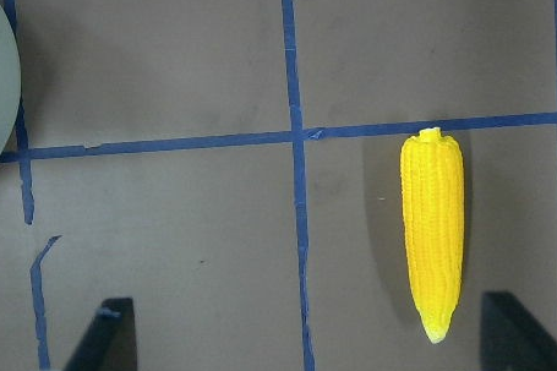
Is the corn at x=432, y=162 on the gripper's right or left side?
Right.
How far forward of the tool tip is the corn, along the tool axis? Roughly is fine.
Approximately 301 millimetres.
